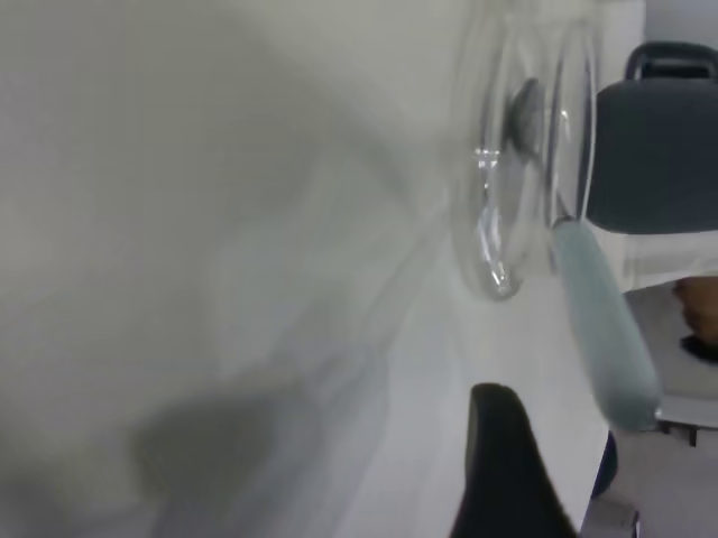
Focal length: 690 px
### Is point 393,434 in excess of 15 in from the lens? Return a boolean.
false

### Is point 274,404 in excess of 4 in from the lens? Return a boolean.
true

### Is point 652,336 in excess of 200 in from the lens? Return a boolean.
false

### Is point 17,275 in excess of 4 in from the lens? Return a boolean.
false

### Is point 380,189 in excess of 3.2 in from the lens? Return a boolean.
true

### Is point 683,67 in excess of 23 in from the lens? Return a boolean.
false

